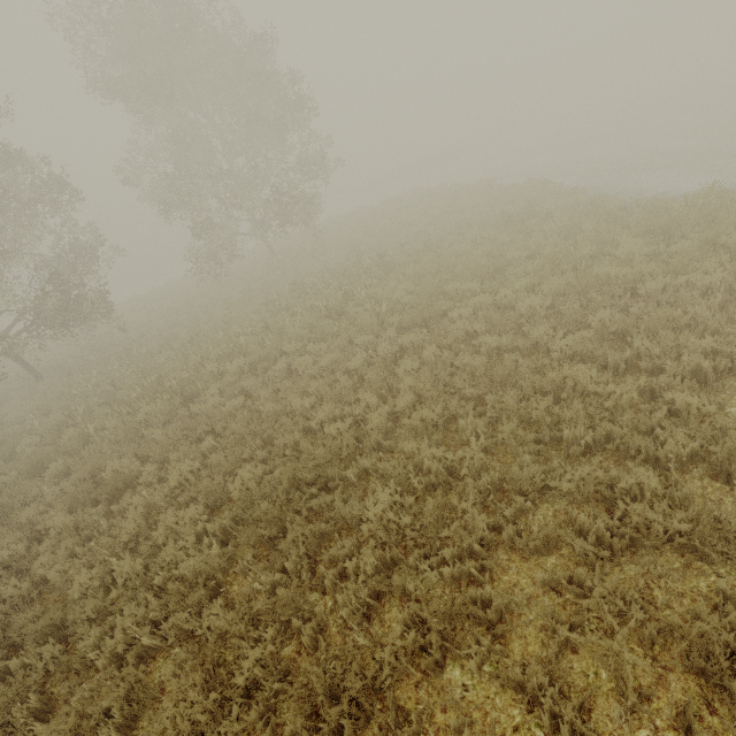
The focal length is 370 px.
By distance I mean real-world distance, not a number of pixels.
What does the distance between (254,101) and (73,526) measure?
23.5 m

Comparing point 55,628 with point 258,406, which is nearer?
point 55,628

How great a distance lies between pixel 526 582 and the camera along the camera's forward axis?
150 inches

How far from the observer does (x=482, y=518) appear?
3.96m

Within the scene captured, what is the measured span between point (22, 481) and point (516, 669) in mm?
11710

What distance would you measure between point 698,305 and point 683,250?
2345 mm

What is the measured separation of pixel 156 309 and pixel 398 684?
2614cm

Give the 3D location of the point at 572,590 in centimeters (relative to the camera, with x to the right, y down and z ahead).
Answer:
(193, 211, 348)

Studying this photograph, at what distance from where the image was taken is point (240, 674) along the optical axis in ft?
11.8

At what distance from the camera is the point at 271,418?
795 cm

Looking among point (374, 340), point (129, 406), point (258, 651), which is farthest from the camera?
point (129, 406)

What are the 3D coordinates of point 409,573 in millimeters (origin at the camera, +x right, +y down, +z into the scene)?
(489, 2392, 4289)

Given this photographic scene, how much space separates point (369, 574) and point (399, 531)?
2.42 ft

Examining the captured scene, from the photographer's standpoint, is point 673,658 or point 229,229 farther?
point 229,229

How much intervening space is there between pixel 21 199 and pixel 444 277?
18.3m

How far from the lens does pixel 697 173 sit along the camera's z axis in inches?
498

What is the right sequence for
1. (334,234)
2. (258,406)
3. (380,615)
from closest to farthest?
1. (380,615)
2. (258,406)
3. (334,234)

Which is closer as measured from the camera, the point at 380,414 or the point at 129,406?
the point at 380,414

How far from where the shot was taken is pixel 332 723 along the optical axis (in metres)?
3.15

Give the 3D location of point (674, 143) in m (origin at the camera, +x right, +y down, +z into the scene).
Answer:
(14.39, -10.56, 17.28)

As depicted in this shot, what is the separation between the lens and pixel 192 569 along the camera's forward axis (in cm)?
478

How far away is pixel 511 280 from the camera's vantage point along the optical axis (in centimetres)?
917
